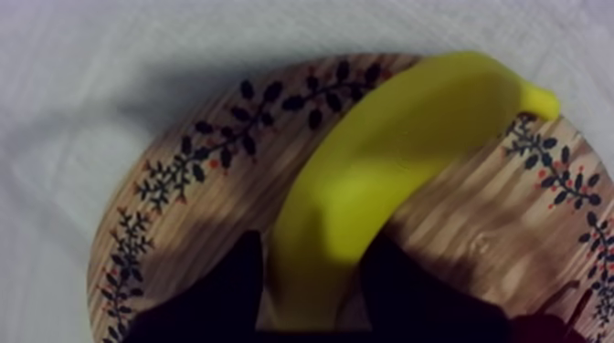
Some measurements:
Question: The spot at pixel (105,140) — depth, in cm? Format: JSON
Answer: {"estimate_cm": 17.3}

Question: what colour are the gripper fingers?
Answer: The gripper fingers are black.

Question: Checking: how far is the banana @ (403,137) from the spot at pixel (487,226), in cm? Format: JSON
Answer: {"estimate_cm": 7.6}

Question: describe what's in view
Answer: A gripper's two dark fingers are positioned around a yellow banana on a round wood-grain plate with a leaf and berry border, set on a pale surface, with part of a dark red object at the lower right.

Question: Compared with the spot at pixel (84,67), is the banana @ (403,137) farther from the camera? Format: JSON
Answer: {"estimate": false}

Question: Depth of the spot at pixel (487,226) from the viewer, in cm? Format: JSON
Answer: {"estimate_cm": 14.7}

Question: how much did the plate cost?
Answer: can't tell from the photo

